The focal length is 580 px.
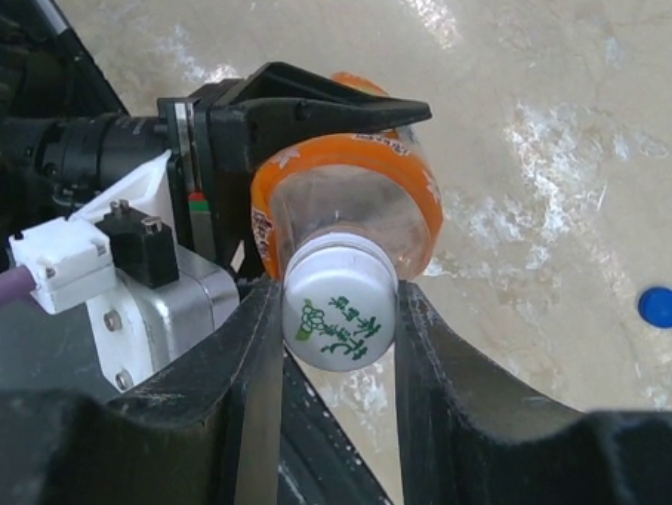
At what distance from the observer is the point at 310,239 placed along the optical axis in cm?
15.4

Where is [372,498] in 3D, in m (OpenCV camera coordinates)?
(0.031, 0.206, 0.497)

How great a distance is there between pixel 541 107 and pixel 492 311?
163 mm

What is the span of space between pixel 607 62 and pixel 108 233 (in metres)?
0.403

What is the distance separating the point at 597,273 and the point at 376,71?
9.16 inches

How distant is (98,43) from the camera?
50.4 centimetres

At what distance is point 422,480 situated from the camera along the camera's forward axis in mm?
83

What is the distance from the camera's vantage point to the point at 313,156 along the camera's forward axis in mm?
184

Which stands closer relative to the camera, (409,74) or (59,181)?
(59,181)

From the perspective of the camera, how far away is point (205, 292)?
16.0 centimetres

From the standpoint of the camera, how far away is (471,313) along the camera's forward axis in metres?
0.466

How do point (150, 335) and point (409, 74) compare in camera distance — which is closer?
point (150, 335)

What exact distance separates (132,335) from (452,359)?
0.323 ft

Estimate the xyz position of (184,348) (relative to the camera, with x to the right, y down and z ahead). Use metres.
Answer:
(-0.041, 0.026, 0.158)

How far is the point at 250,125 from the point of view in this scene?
19.3 cm

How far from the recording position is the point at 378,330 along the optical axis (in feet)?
0.464

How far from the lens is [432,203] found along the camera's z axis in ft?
0.621

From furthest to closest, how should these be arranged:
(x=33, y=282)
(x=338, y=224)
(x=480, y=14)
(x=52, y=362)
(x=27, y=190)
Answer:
(x=52, y=362)
(x=480, y=14)
(x=27, y=190)
(x=338, y=224)
(x=33, y=282)

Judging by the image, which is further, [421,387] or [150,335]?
[150,335]

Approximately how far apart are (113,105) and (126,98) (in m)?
0.013

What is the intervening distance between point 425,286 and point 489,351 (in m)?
0.072

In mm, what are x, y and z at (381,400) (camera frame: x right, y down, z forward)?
(38, 122, 489)

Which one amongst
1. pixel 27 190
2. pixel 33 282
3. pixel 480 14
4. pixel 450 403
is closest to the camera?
pixel 450 403
